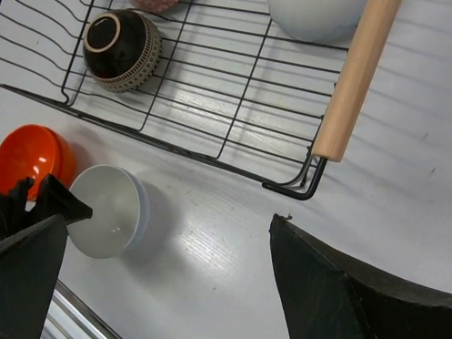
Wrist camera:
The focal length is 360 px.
If the wooden rod handle seen at 359,65 were removed, would the number of items to the left of the gripper, from the camera's view, go down?
Answer:
No
Suppose the left side of the image were blacked out. Would the wooden rod handle seen at 359,65 be hidden?
Answer:
No
